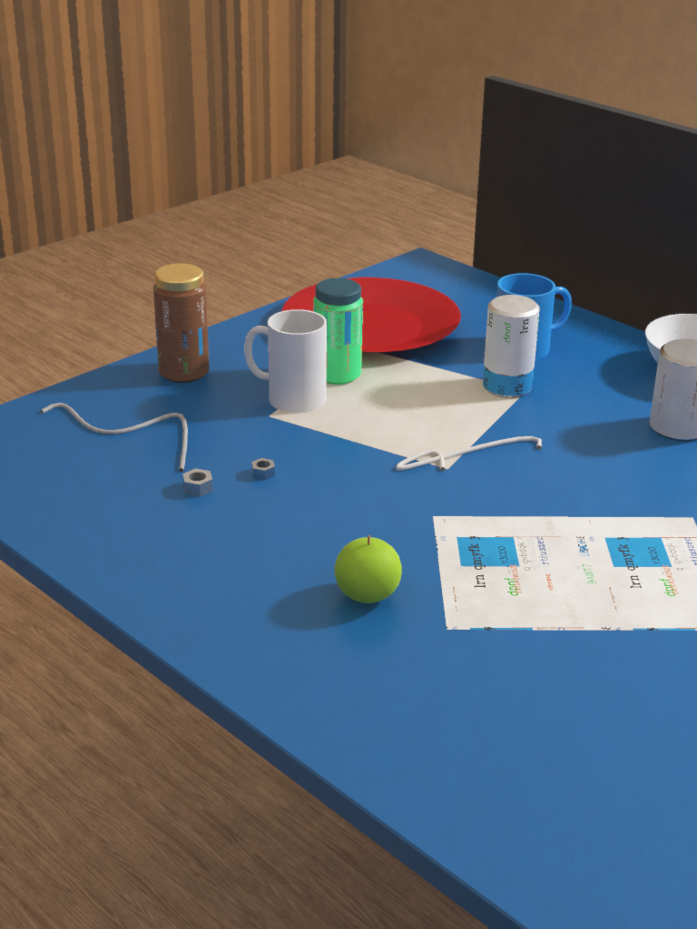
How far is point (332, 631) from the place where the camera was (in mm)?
1385

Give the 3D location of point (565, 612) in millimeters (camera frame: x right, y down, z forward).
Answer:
(223, 152, 1417)

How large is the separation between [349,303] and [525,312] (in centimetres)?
22.6

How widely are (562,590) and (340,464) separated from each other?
346mm

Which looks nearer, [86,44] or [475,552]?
[475,552]

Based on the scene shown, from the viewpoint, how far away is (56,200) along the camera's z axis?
4525mm

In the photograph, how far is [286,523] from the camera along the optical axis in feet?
5.095

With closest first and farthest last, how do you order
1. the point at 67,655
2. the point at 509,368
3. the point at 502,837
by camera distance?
the point at 502,837, the point at 509,368, the point at 67,655

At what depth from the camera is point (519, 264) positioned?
2332 mm

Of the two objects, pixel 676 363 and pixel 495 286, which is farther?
pixel 495 286

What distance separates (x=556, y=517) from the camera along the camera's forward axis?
1.572 metres

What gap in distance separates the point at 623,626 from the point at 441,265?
0.950 metres

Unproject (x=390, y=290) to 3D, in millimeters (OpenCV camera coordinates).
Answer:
(64, -262, 2081)

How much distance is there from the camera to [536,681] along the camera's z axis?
1.322m

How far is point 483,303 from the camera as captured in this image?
2081mm

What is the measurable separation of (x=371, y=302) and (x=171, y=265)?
1.210 ft

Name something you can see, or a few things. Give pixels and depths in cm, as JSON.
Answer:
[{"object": "nut", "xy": [263, 468], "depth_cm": 163.0}]

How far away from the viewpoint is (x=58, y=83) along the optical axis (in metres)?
4.362
